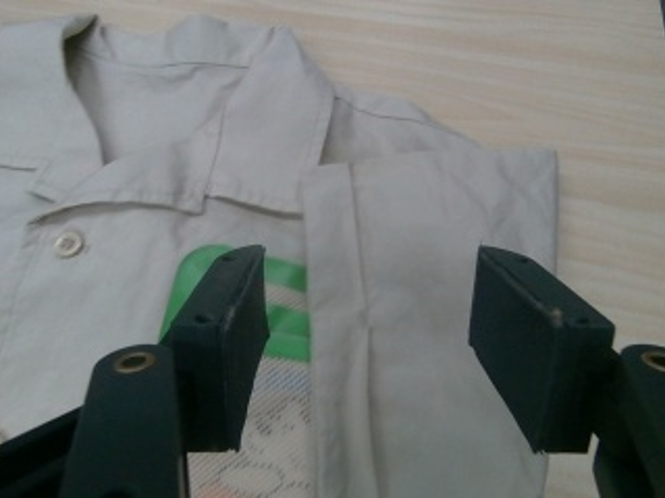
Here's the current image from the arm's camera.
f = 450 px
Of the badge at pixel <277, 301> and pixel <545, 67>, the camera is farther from pixel <545, 67>.
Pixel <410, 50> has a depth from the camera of 24.7 cm.
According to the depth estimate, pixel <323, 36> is 25.3 cm from the camera.
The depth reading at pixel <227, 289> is 8.3 cm.
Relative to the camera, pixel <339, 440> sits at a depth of 15.8 cm.
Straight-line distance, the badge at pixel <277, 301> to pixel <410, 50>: 15.9 cm.
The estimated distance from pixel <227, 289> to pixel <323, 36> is 21.3 cm.
